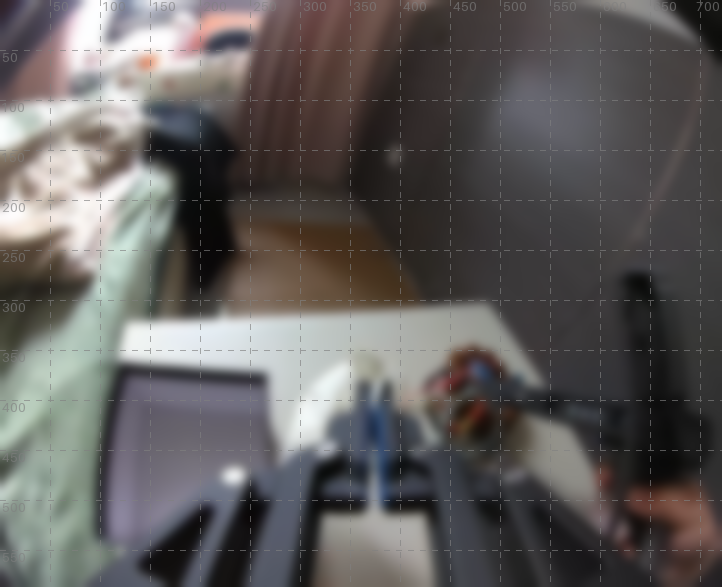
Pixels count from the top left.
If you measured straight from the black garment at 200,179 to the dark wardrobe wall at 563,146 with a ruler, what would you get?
~89.5 cm
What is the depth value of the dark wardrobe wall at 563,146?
~53.7 cm
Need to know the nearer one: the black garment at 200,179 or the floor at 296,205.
the black garment
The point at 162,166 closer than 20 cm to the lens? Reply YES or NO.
NO
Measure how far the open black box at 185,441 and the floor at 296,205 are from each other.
~136.1 cm
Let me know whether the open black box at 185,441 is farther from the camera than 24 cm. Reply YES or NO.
NO
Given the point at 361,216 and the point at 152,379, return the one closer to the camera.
the point at 152,379
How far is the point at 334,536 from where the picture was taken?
~14.9 cm
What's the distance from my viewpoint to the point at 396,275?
~116.9 cm
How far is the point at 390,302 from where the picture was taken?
~103.4 cm
